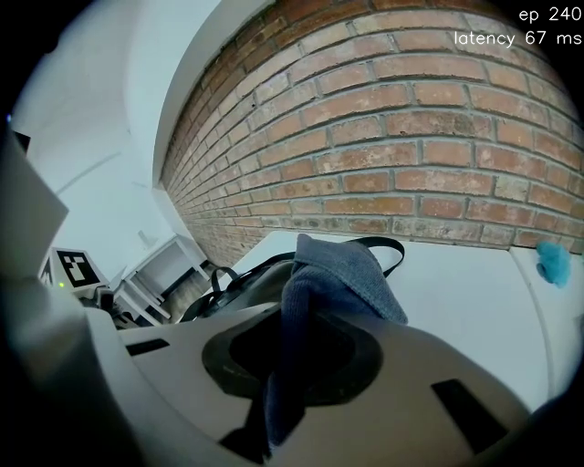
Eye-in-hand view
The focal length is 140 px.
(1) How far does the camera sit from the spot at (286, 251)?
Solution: The distance between the camera and the spot at (286, 251) comes out to 43.3 centimeters.
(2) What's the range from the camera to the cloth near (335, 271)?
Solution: The camera sees the cloth near (335, 271) at a depth of 10.2 centimeters.
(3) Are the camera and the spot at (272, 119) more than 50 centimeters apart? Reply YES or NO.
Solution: NO
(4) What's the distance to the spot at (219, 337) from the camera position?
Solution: In this image, the depth of the spot at (219, 337) is roughly 5.0 centimeters.
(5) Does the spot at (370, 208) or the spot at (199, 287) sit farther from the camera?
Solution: Of the spot at (370, 208) and the spot at (199, 287), the camera is farther from the spot at (199, 287).
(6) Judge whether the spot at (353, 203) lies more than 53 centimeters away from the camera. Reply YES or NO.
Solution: NO
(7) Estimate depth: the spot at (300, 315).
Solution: Looking through the camera, the spot at (300, 315) is about 8.7 centimeters away.
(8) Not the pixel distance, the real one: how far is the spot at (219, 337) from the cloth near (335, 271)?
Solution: The spot at (219, 337) and the cloth near (335, 271) sit about 8.7 centimeters from each other.
